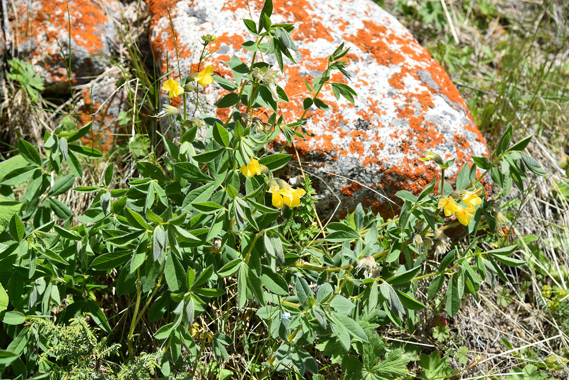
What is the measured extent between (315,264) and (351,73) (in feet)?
3.66

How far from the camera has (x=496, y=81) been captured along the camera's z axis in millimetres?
3336

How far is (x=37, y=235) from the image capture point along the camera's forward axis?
1712mm

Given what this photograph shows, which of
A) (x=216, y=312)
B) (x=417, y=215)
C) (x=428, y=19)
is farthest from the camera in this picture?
(x=428, y=19)

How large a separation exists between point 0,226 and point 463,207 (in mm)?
1998

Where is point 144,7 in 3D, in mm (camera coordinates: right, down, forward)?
(-1105, -1440, 3289)

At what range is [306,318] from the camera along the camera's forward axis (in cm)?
159

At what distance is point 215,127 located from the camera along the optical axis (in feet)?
4.81

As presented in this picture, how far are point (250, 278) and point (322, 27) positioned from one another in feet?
5.79

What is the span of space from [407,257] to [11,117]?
105 inches

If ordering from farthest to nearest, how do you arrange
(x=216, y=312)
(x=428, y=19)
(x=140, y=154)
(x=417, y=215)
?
(x=428, y=19) → (x=140, y=154) → (x=216, y=312) → (x=417, y=215)

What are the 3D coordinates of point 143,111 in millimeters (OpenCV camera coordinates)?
(-952, -526, 2816)

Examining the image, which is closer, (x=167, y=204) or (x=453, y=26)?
(x=167, y=204)

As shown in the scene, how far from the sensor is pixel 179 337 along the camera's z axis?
5.34ft

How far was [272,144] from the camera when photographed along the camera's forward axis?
221 centimetres

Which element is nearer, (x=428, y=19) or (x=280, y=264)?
(x=280, y=264)

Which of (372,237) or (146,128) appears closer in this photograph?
(372,237)

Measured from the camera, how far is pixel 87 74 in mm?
2930

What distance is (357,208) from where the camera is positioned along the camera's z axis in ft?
6.71

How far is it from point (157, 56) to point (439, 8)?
263 cm

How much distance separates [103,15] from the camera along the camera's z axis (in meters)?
3.02

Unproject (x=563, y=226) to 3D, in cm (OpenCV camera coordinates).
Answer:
(172, 23, 257)

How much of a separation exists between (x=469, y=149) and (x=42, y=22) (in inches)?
114
